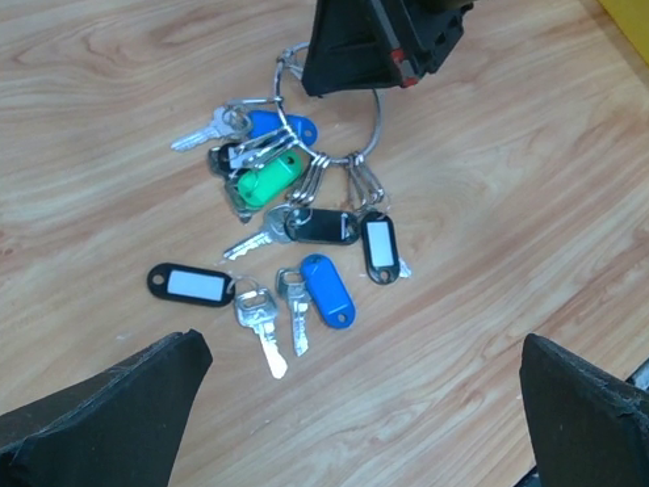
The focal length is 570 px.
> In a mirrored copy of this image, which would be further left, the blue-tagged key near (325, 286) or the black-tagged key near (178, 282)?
the blue-tagged key
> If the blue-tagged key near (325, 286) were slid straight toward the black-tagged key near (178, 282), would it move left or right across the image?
left
